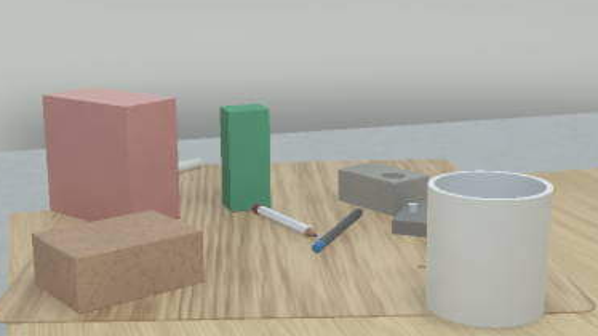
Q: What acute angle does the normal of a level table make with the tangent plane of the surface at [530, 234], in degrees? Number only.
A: 1
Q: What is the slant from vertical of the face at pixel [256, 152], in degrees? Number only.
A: 0
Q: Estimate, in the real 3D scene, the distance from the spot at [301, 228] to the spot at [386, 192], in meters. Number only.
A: 0.11
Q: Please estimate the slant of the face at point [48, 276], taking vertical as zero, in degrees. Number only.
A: 0
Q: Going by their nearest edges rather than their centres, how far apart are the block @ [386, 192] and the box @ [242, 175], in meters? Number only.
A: 0.07
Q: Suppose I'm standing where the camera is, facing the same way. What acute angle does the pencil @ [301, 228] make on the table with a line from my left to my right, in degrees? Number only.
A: 58
